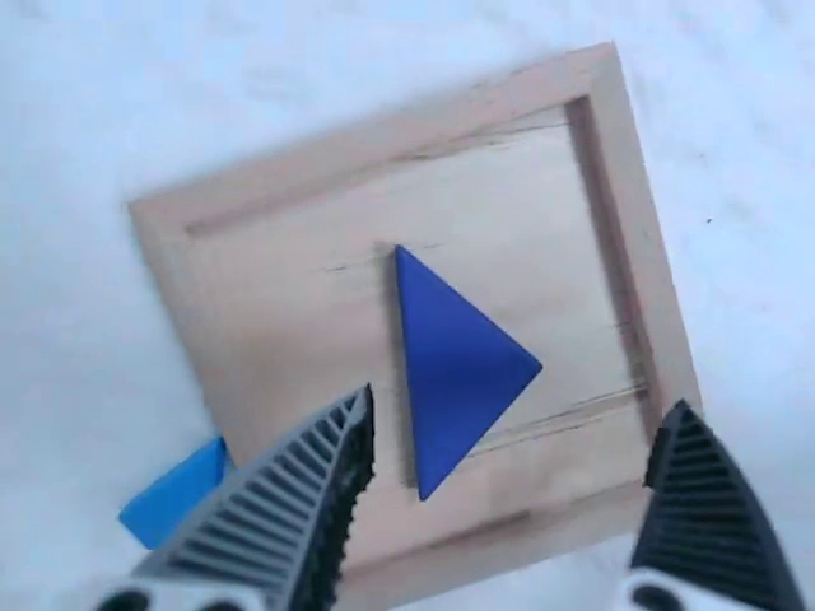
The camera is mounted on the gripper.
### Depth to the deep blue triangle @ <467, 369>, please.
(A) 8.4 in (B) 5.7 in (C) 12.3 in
B

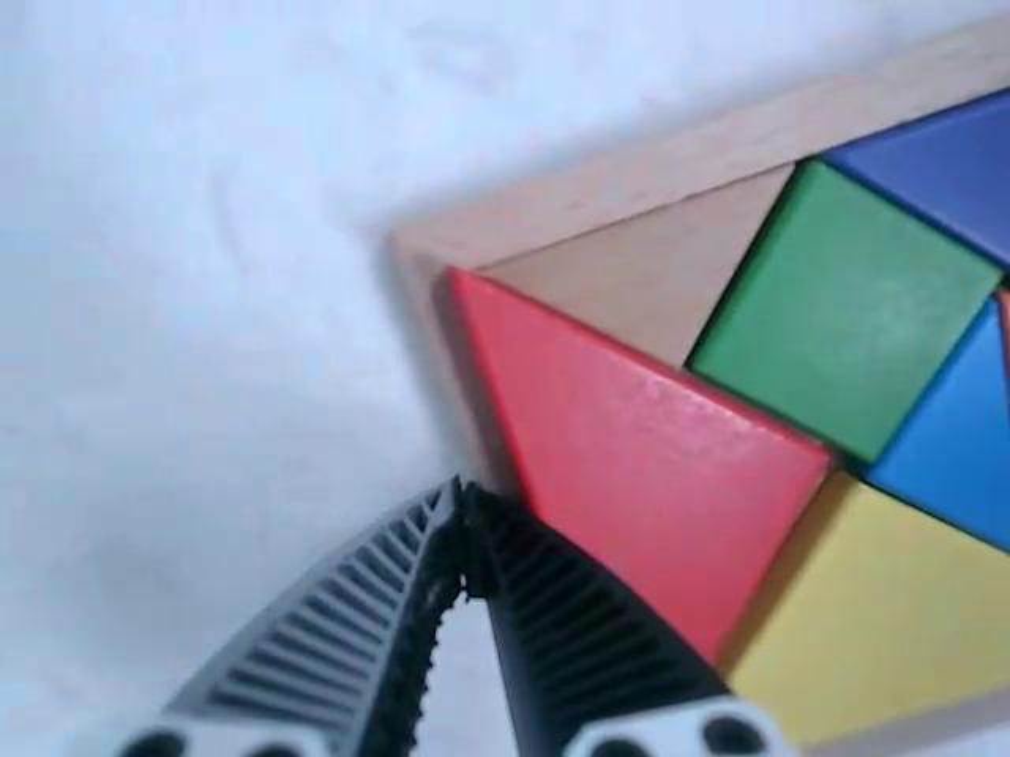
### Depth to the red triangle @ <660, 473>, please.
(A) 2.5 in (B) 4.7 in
B

